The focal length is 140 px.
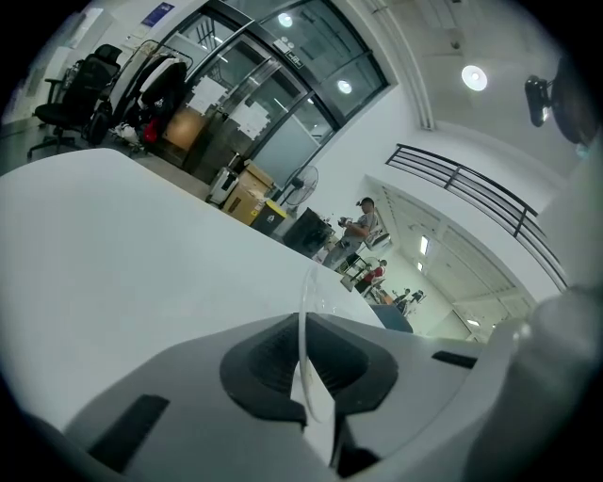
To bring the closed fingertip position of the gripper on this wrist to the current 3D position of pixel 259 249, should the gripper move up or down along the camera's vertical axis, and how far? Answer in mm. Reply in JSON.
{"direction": "up", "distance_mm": 41}

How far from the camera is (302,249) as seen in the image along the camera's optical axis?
9.200 feet

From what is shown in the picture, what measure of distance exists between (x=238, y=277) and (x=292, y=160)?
2.960 meters

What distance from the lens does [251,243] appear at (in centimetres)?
39.2

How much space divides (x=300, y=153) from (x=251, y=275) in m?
2.995

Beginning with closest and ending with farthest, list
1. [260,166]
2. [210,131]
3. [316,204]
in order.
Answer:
[210,131] < [260,166] < [316,204]

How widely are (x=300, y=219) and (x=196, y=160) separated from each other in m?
2.216

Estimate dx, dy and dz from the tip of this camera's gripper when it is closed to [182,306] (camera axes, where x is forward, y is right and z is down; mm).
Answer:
(34, -163, 27)

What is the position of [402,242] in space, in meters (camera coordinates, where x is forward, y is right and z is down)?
(5.307, 4.282, -0.106)

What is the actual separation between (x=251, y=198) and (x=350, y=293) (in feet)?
5.965

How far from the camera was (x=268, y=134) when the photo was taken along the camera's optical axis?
2.113 m

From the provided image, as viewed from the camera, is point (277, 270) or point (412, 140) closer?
point (277, 270)

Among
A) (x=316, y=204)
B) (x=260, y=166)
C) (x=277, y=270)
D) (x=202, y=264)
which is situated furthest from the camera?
(x=316, y=204)

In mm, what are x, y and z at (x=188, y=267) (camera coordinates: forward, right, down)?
(191, -181, 37)

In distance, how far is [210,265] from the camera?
0.754ft

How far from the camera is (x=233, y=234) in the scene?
355mm

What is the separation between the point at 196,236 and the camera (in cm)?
24.9

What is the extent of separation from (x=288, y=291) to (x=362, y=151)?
347.1 cm

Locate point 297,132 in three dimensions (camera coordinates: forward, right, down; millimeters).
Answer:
(2301, -88, -2158)

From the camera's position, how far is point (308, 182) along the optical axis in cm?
268.4

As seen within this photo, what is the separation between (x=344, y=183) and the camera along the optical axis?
3010mm

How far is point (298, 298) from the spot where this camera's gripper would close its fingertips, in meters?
0.255

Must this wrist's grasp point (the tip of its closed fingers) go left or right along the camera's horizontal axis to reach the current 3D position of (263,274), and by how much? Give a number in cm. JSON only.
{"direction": "left", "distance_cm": 9.9}

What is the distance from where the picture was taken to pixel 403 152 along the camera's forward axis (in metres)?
2.729

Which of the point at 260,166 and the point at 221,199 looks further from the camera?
the point at 260,166

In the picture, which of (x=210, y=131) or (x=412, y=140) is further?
(x=412, y=140)

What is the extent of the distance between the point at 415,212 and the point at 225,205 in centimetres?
407.7
